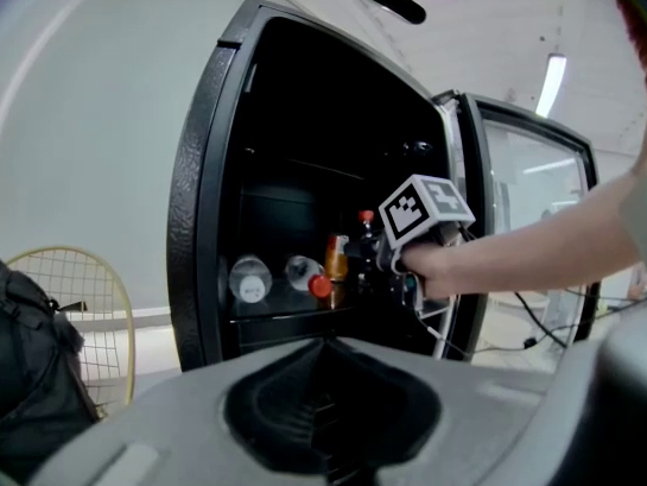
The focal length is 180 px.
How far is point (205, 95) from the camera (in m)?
0.097
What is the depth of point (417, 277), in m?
0.216
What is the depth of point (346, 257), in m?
0.437
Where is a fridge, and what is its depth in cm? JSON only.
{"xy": [246, 180], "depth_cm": 39.7}
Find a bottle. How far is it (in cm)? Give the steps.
Location: (299, 271)
Edge pixels: (291, 284), (312, 259)
Span in the image = √((312 − 291)² + (284 − 259)²) = 33 px
Physical span ≈ 6.6 cm
Depth = focal length × physical span ÷ span in the image = 180 × 6.6 ÷ 33 = 36.0 cm
